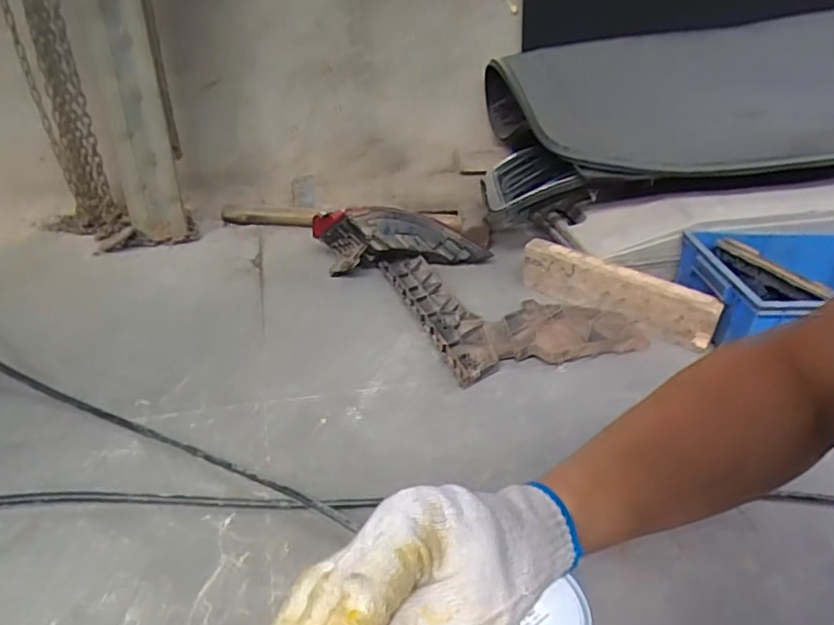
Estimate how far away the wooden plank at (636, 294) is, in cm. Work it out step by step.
Edge pixels: (523, 258), (715, 328)
True size ≈ 37.2 cm
Size in the image = √((715 − 523)² + (328 − 258)²) = 204 px
Focal length ≈ 590 px
Depth = focal length × true size ÷ size in the image = 590 × 37.2 ÷ 204 = 107.6 cm
